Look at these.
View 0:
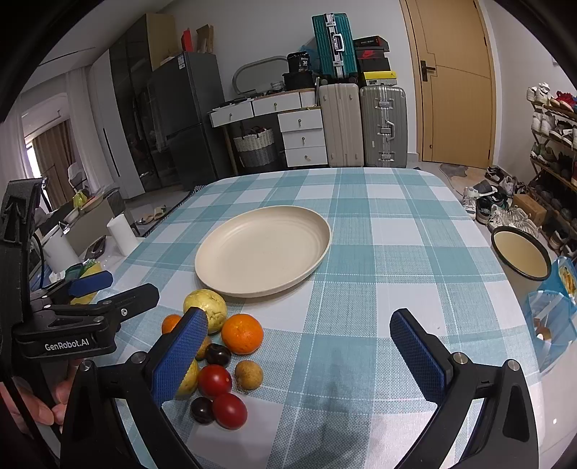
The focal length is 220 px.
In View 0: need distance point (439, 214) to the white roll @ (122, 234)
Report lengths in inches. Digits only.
33.7

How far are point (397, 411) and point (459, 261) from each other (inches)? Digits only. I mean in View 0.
8.4

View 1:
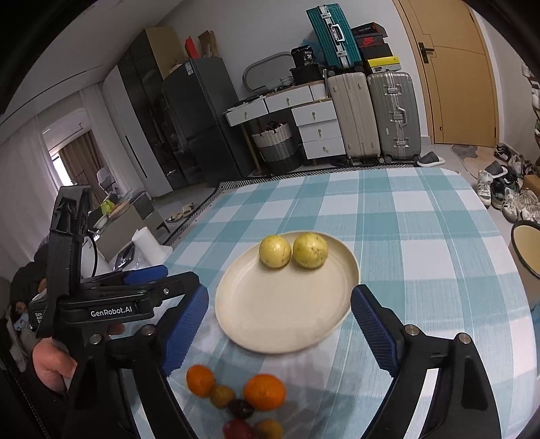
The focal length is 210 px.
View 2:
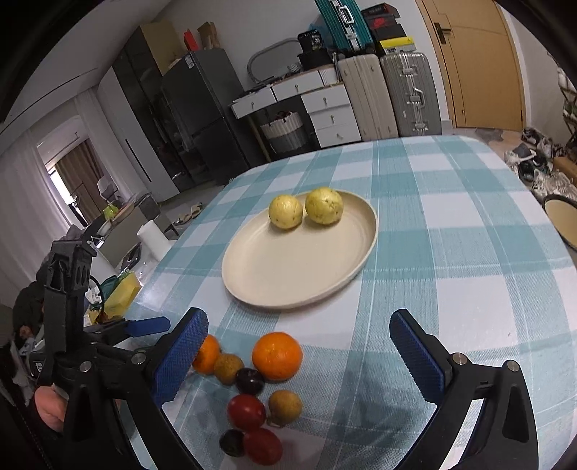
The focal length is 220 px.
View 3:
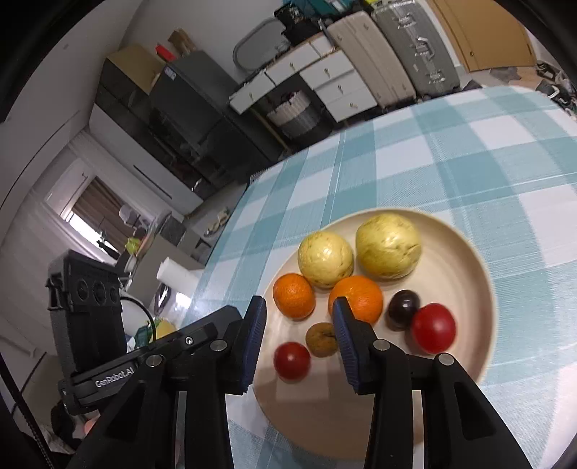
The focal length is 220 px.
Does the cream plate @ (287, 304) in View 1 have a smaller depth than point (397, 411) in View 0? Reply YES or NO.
NO.

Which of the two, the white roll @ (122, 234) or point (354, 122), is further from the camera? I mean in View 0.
point (354, 122)

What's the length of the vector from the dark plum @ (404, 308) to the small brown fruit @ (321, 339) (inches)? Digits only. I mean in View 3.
2.5

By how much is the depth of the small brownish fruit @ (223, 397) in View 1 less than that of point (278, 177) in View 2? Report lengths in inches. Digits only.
13.7

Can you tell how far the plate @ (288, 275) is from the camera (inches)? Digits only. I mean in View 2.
9.9

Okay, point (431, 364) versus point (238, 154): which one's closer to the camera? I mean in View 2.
point (431, 364)

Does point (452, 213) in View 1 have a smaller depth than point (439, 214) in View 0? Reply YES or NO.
YES.

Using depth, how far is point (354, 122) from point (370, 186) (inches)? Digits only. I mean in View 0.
51.9

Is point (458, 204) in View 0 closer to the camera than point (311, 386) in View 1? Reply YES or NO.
NO.

